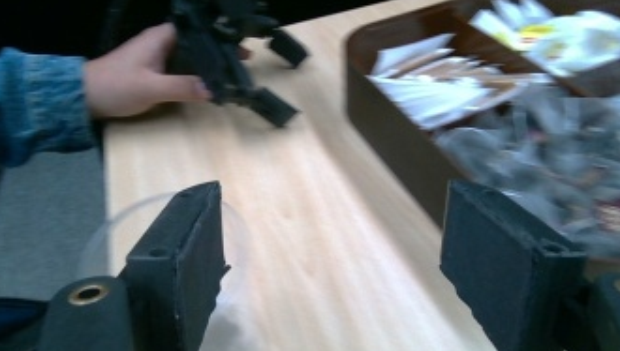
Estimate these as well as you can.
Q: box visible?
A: yes
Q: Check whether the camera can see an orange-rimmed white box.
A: no
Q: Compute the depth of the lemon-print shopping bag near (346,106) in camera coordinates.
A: I can't tell, because I don't see any lemon-print shopping bag.
